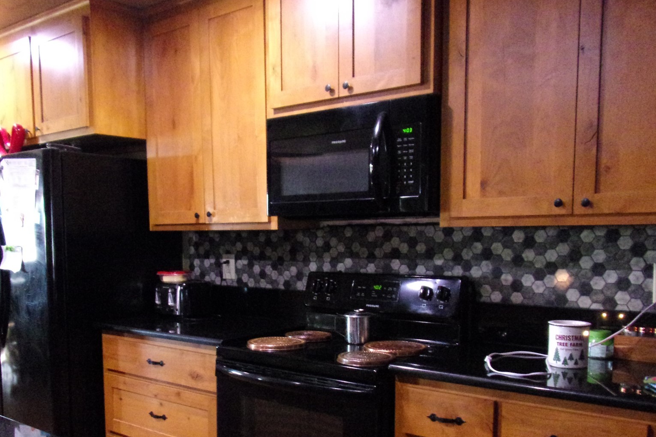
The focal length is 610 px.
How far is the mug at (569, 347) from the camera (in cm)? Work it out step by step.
Edges: (569, 320), (569, 368)
Real size ≈ 16.1 cm
Size in pixels = 368 − 320 = 48 px
Depth = focal length × real size ÷ size in pixels = 610 × 16.1 ÷ 48 = 204.6 cm
